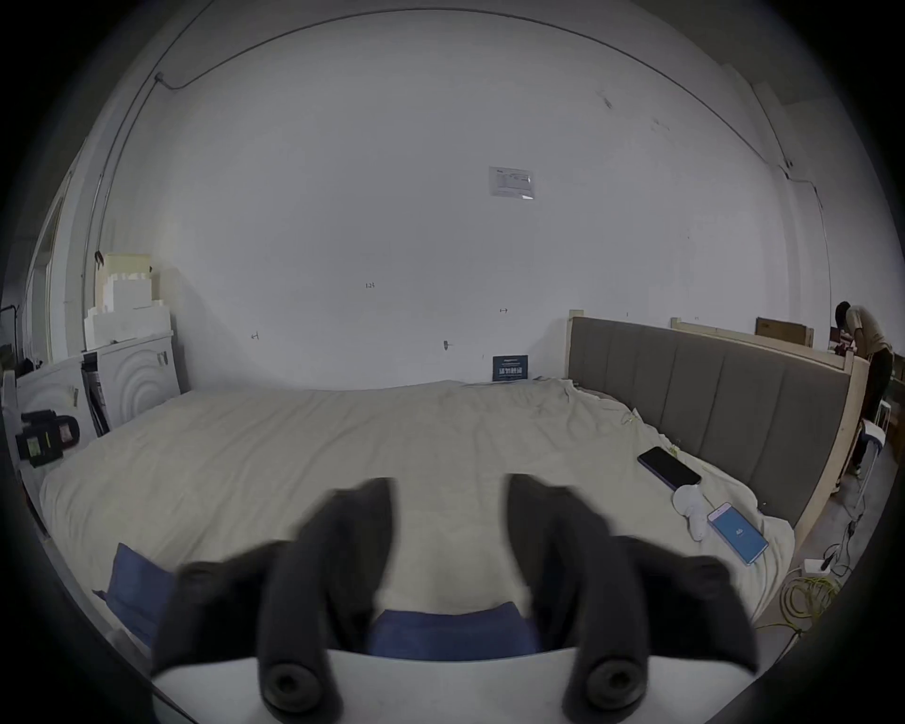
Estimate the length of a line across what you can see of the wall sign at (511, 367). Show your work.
True span ≈ 17.1 cm
Edge pixels: (493, 369), (527, 367)
Span in the image = sqrt((527 - 493)^2 + (369 - 367)^2) = 34 px
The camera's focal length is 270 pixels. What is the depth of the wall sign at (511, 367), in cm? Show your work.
Depth = focal length * true span / span in the image = 270 * 17.1 / 34 = 135.8 cm
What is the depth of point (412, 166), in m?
1.03
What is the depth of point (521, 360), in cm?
127.2
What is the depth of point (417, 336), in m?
1.21
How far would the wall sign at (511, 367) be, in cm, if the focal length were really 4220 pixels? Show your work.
Depth = focal length * true span / span in the image = 4220 * 17.1 / 34 = 2122.4 cm
